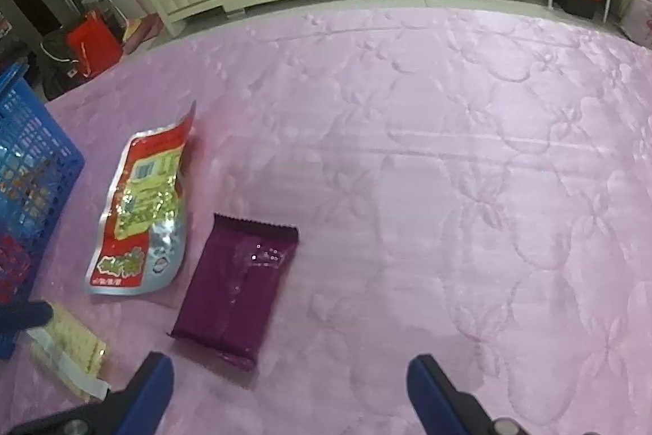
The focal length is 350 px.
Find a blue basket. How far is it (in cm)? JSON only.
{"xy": [0, 181], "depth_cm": 19.5}
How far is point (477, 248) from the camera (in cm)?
14.9
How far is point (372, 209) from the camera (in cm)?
17.4
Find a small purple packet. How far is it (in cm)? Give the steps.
Location: (232, 289)
Opposite edges: (212, 350), (257, 222)
Size in pixels = sqrt((257 - 212)^2 + (350 - 222)^2) = 136 px
True size: about 7.0 cm
Depth = focal length * true size / size in pixels = 350 * 7.0 / 136 = 18.0 cm
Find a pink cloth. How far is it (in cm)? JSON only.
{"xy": [509, 197], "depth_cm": 15.3}
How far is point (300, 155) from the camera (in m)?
0.204
